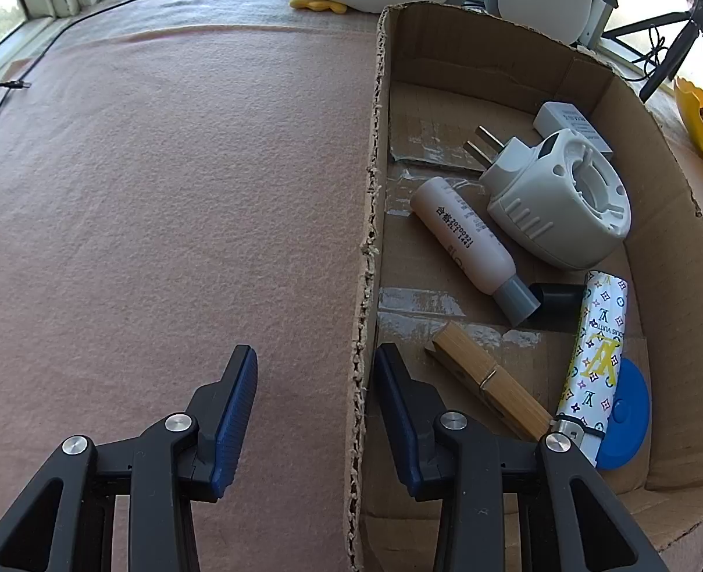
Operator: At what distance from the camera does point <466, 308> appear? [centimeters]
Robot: Approximately 14.6 cm.
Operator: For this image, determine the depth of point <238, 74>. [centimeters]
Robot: Roughly 20.5 cm.
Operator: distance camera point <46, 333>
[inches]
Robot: It's 4.7 in away.
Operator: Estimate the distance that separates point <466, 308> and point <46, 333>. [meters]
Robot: Straight line: 0.190 m.
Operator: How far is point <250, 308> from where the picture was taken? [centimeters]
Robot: Estimated at 13.9 cm.
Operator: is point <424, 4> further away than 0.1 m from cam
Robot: Yes
